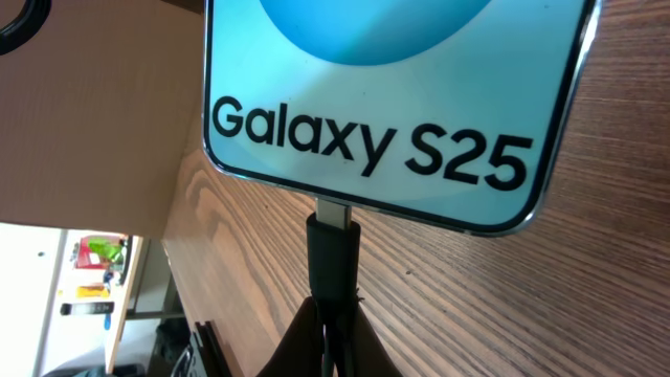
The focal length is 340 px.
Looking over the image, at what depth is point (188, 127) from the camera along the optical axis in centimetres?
66.7

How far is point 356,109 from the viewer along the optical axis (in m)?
0.062

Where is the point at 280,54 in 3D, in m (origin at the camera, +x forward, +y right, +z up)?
(0.067, -0.010, 0.026)

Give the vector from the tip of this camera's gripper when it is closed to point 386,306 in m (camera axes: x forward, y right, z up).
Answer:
(0.106, 0.033, -0.035)

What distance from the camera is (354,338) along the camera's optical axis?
0.067m

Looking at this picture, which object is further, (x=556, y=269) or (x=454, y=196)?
(x=556, y=269)

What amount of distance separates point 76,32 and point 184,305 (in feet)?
1.499

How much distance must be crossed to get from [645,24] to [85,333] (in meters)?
2.510

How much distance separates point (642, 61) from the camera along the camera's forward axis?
12.4cm

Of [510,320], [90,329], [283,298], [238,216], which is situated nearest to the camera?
[510,320]

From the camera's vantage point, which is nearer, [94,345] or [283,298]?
[283,298]

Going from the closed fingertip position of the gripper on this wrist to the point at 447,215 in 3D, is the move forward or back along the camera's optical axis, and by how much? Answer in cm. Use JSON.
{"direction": "back", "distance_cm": 3.5}

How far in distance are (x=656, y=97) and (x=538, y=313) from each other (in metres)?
0.090

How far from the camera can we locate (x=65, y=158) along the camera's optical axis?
1.908 ft

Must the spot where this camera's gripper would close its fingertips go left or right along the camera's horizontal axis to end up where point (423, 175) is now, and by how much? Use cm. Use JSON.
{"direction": "right", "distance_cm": 1.6}

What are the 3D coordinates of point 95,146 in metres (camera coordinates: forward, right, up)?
(0.597, -0.419, 0.074)

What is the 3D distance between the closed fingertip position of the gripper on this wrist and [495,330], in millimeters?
95

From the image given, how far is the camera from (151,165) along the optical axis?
0.658 m

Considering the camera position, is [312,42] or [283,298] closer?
[312,42]

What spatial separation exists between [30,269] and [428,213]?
90.30 inches

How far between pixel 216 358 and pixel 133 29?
0.530 meters

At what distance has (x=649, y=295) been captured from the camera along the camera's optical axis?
0.368 ft

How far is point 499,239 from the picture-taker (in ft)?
0.507

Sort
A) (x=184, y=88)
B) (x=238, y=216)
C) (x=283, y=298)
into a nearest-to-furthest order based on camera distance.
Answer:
(x=283, y=298) < (x=238, y=216) < (x=184, y=88)

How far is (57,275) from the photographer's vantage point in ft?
5.741

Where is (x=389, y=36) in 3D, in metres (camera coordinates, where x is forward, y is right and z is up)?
(0.058, 0.010, 0.026)

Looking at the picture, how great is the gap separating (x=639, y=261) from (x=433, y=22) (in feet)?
0.391
